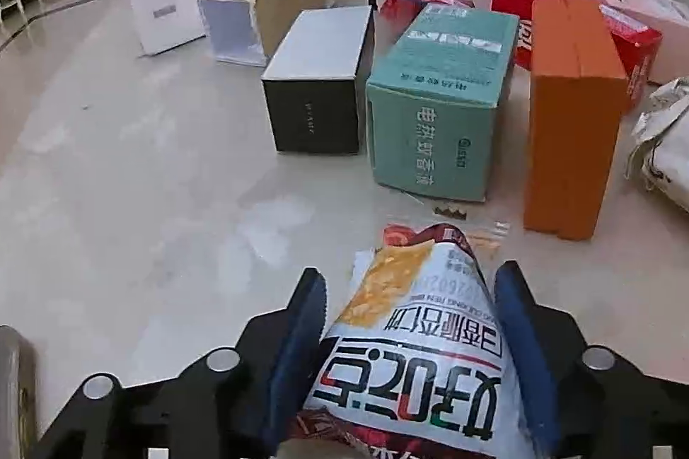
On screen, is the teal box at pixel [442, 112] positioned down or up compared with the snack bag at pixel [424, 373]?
up
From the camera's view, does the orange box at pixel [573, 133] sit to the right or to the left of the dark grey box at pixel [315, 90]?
right
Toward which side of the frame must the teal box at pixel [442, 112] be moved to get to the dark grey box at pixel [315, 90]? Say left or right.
left
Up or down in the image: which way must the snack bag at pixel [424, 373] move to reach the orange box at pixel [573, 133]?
up
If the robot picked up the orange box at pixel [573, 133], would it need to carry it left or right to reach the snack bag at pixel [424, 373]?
left
